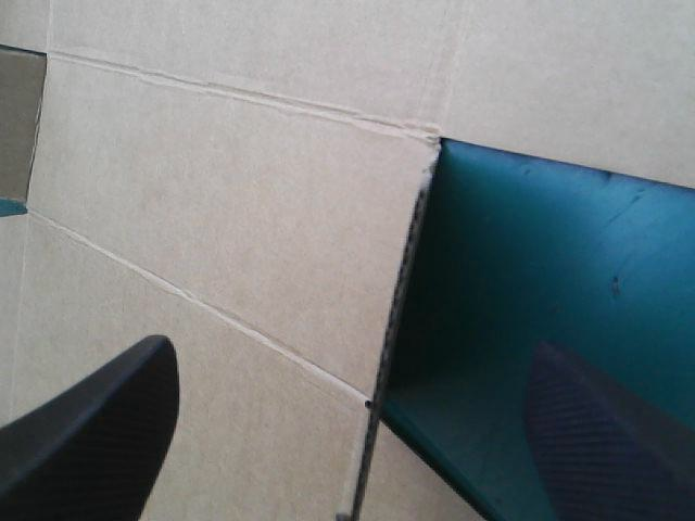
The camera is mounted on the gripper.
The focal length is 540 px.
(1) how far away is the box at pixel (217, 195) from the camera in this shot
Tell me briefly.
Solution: Its depth is about 25.0 cm.
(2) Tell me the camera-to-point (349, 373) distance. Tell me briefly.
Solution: About 20.6 cm from the camera.
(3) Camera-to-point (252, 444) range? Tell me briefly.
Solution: Maybe 23.9 cm.
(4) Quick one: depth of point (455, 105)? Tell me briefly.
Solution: Roughly 17.9 cm from the viewpoint.
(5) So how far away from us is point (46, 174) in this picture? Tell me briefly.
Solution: Estimated at 34.9 cm.
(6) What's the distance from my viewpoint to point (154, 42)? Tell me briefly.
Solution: It's roughly 27.8 cm from the lens.
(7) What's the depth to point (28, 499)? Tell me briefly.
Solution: Roughly 6.7 cm from the viewpoint.
